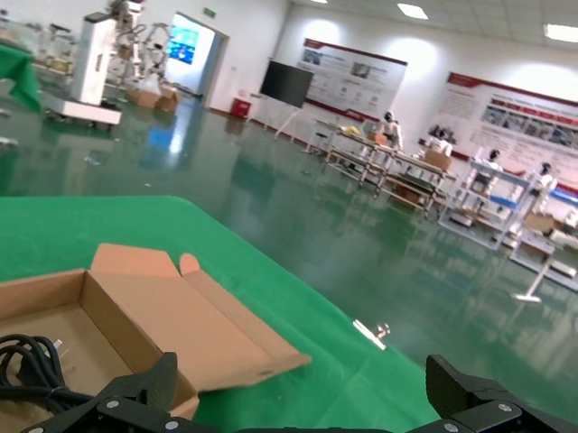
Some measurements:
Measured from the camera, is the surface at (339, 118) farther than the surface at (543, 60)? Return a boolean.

True

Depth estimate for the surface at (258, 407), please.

0.42 m.

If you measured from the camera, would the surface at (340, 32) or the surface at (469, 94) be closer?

The surface at (469, 94).

